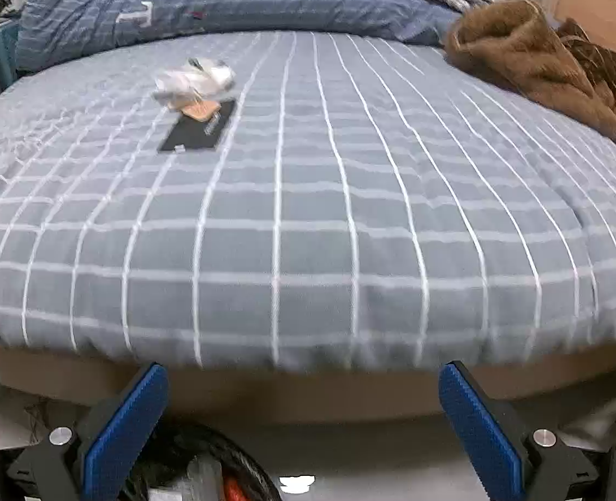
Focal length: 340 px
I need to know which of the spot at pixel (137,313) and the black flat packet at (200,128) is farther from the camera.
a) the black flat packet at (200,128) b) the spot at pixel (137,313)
a
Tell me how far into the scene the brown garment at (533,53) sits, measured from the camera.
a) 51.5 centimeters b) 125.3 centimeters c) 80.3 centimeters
a
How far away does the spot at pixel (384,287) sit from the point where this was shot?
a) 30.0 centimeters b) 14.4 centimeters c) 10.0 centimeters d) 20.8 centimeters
d
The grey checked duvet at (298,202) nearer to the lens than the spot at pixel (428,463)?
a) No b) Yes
b
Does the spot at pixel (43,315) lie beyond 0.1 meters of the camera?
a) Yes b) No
a
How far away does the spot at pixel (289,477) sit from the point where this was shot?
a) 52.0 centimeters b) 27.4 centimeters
a
